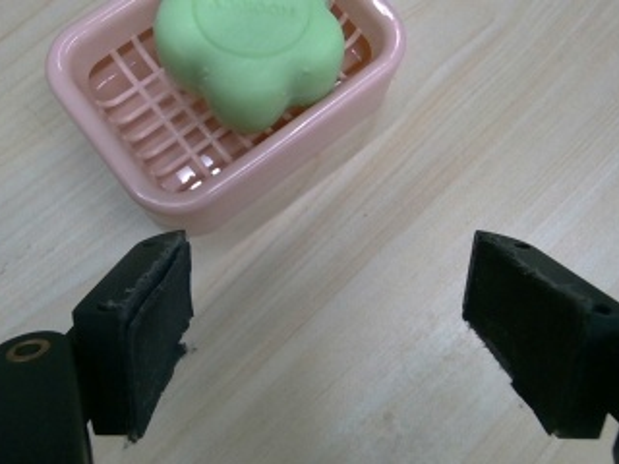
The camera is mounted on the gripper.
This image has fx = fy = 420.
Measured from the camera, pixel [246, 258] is 17.1 centimeters away.
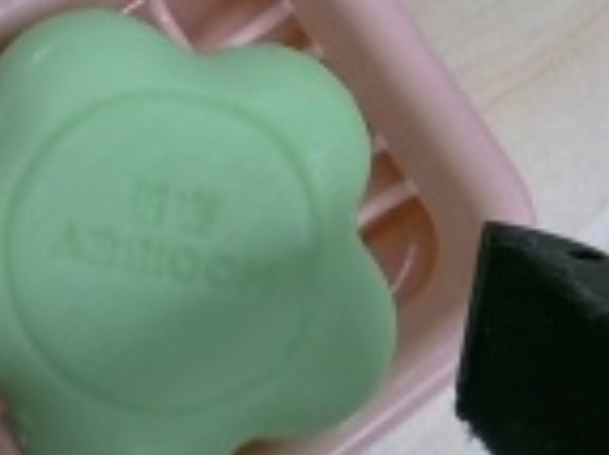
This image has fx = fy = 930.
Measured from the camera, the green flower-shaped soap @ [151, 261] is 11.2 centimeters away.
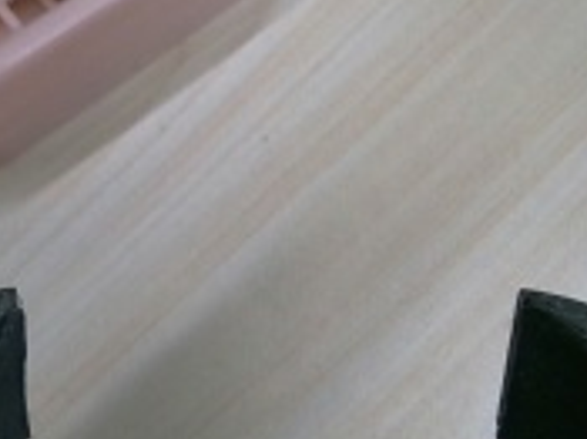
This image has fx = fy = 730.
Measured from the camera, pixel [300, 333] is 17.2 centimeters away.
